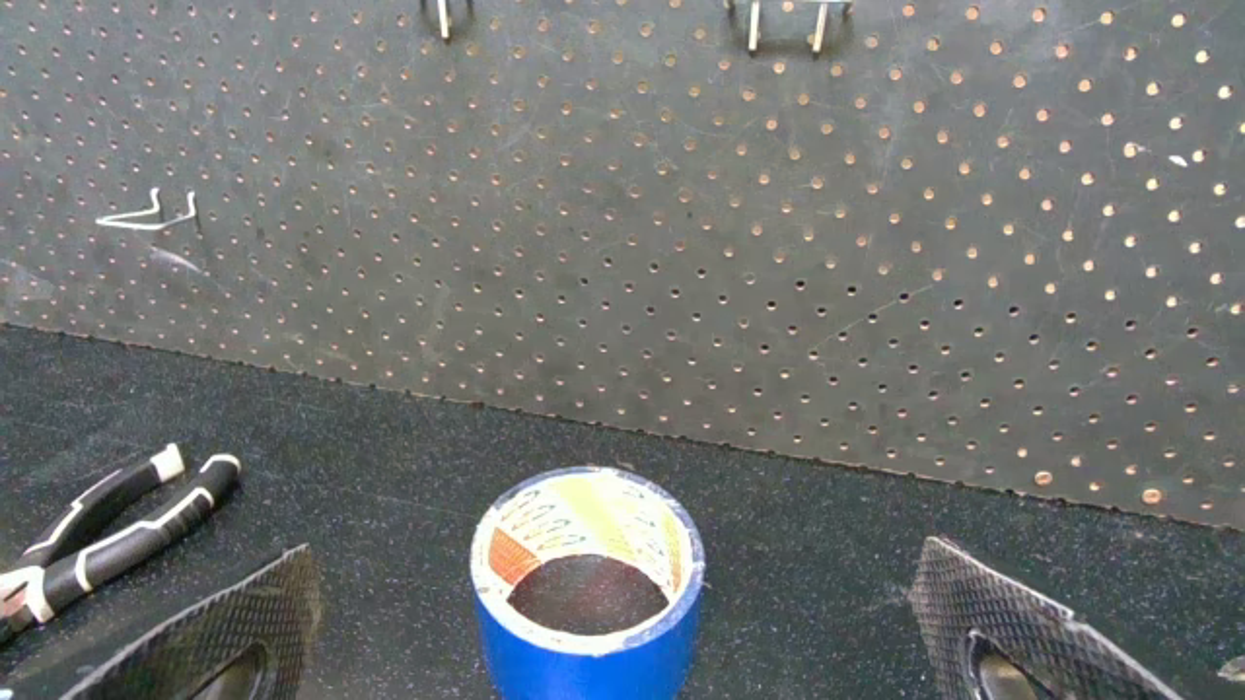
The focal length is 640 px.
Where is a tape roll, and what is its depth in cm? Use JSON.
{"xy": [586, 514], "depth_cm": 29.1}
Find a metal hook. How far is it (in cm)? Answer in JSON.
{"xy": [119, 220], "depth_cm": 41.9}
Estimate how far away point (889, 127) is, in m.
0.29
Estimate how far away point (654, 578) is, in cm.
29.0
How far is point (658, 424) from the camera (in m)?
0.38
